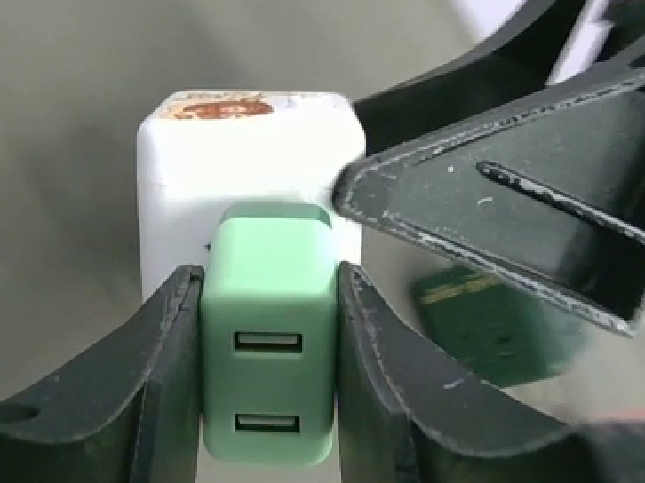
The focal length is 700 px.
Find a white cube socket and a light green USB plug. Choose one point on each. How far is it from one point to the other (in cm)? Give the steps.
White cube socket: at (215, 150), depth ~ 16.6 cm
Light green USB plug: at (267, 304), depth ~ 12.4 cm
Difference in the image plane ~ 3.2 cm
Depth difference = 16.6 - 12.4 = 4.2 cm
Straight-line distance = sqrt(difference in the image plane**2 + depth difference**2) = sqrt(3.2**2 + 4.2**2) = 5.3 cm
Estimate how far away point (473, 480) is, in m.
0.046
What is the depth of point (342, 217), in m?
0.166
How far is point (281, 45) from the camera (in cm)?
33.3
